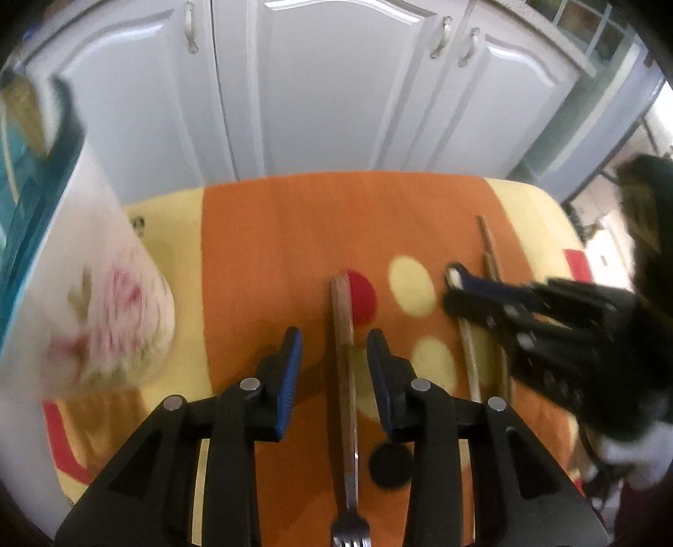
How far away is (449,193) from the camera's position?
0.205 meters

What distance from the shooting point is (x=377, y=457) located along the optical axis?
0.119 m

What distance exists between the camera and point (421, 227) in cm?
18.5

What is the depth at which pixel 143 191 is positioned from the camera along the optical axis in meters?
0.553

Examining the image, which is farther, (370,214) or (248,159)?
(248,159)

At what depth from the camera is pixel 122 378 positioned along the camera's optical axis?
8.8cm

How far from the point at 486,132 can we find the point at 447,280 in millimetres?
653

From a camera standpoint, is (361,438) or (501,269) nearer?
(361,438)

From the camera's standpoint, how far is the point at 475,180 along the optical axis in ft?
0.722

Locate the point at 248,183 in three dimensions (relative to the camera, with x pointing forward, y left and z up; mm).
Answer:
(183, 65, 71)

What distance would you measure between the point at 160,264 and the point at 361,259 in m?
0.137

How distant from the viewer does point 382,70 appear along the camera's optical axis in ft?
1.267

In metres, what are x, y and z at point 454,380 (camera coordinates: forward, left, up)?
(0.142, -0.077, -0.066)

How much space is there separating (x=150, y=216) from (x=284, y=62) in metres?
0.392

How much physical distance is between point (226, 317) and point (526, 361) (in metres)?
0.154

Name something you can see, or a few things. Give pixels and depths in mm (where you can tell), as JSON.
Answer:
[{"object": "floral cup", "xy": [76, 274]}, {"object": "brown wooden handle", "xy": [343, 337], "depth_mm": 143}]

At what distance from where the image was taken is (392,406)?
2.90 inches

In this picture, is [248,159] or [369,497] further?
[248,159]
